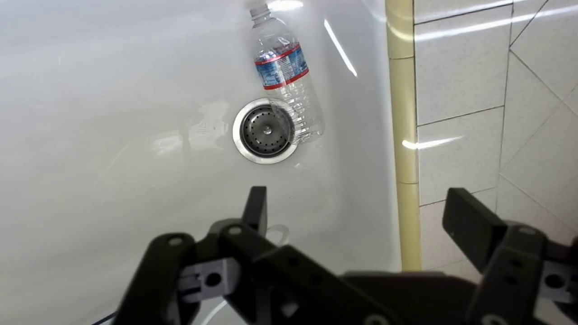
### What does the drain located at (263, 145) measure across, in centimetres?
8.8

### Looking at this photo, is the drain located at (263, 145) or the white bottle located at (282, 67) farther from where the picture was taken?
drain

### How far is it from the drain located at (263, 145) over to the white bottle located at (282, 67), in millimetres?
123

